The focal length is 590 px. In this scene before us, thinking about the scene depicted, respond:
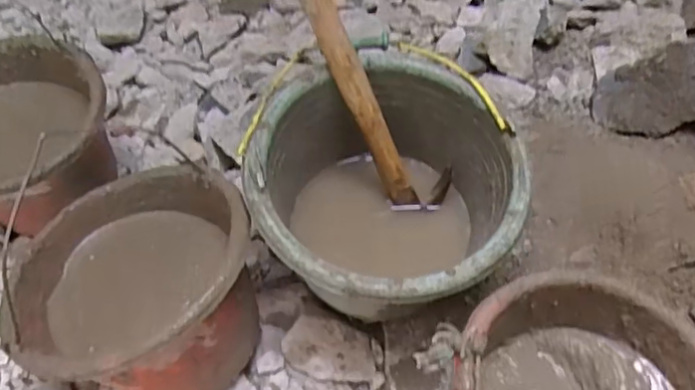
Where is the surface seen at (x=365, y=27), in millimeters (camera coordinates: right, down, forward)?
(31, -283, 999)

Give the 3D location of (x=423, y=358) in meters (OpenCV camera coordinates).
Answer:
(0.060, 0.129, 0.467)

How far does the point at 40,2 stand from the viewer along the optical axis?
1.107 m

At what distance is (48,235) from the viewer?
0.617 meters

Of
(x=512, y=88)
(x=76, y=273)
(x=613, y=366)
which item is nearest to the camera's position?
(x=613, y=366)

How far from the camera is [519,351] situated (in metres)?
0.547

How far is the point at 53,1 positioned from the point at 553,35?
90.9 centimetres

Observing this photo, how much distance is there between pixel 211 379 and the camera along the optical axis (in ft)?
1.936

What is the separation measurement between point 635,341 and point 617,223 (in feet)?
0.712

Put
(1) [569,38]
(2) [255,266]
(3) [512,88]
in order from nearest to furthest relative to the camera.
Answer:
(2) [255,266], (3) [512,88], (1) [569,38]

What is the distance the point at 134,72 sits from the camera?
98.9 cm

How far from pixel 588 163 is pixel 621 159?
3.8 cm

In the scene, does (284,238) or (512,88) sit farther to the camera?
(512,88)

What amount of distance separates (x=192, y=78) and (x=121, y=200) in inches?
15.21

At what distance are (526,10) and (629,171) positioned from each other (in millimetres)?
434

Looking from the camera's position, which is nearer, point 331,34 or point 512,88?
point 331,34

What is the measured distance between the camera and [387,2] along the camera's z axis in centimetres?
105.7

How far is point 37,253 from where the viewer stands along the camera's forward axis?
1.988ft

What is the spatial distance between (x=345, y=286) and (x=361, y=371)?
186 millimetres

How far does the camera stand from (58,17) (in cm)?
106.7

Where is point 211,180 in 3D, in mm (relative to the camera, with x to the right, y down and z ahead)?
(-141, -15, 614)

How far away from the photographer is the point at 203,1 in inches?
43.27

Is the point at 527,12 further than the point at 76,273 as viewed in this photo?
Yes
